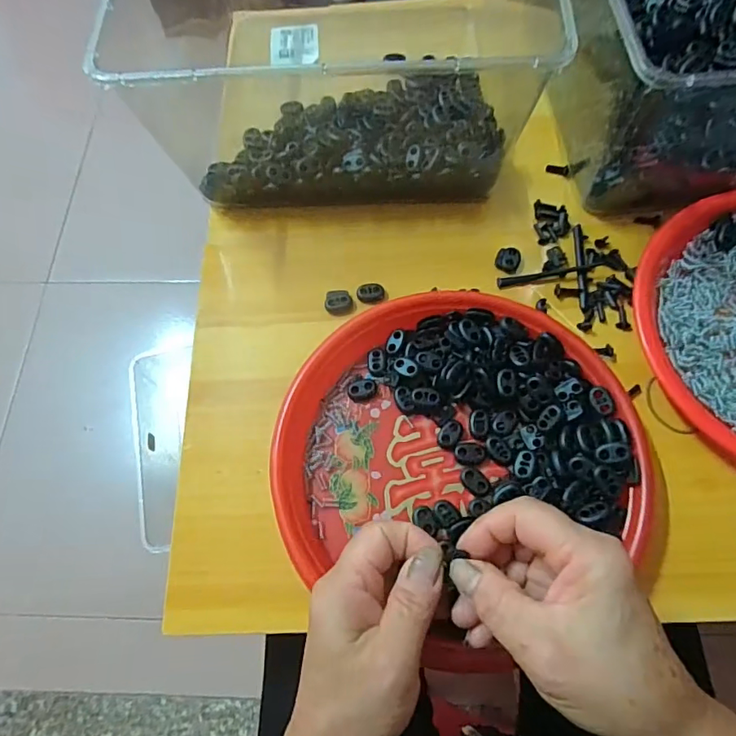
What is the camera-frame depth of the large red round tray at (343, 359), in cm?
33.9
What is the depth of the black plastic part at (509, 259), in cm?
40.2
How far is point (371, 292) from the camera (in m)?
0.394
